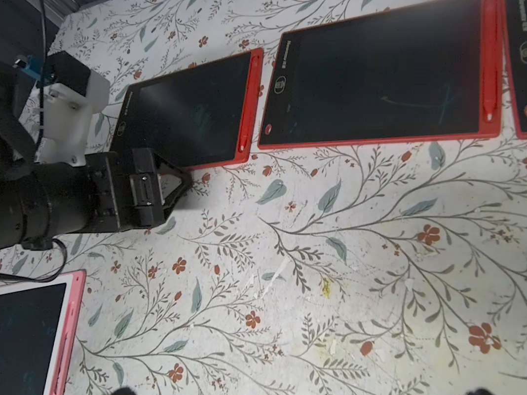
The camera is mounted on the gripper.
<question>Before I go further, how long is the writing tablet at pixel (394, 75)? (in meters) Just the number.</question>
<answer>0.220</answer>
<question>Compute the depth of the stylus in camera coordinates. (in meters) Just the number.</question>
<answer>0.290</answer>
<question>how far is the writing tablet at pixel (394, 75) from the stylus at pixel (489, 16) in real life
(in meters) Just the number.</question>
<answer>0.091</answer>
